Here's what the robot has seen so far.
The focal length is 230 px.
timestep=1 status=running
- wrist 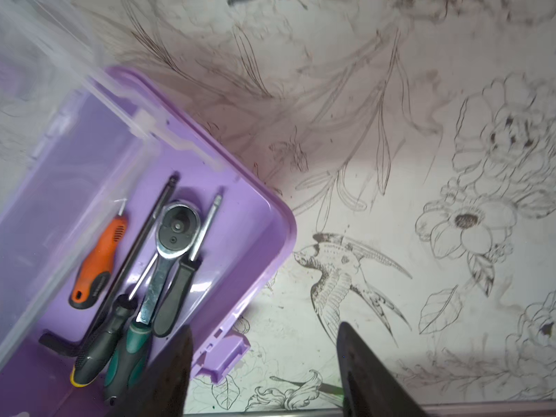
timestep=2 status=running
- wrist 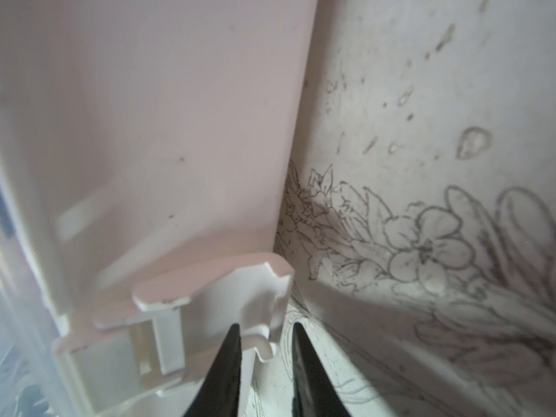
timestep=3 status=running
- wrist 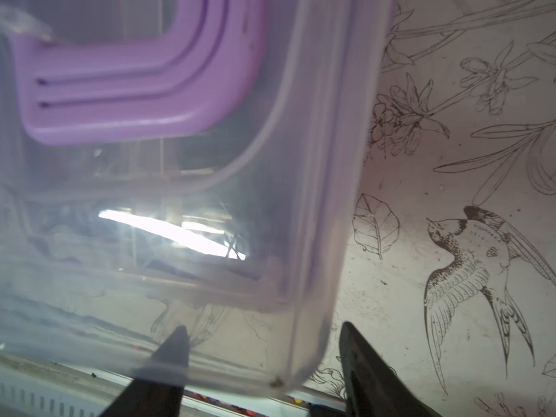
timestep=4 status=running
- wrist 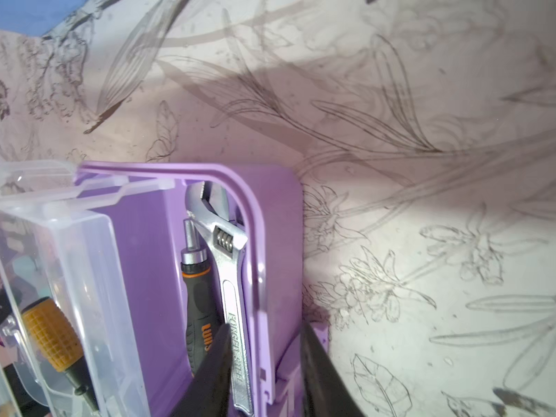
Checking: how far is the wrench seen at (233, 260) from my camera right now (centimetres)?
13.9 cm

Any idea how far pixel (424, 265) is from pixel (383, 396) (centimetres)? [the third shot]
14.8 cm

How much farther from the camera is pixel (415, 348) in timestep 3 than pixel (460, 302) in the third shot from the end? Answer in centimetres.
14.6 cm

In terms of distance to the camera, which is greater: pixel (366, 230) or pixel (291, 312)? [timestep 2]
pixel (291, 312)

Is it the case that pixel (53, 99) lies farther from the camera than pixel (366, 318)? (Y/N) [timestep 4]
Y

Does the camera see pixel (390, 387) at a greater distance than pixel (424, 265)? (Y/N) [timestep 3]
N

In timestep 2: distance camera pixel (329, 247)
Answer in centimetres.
9.2 cm

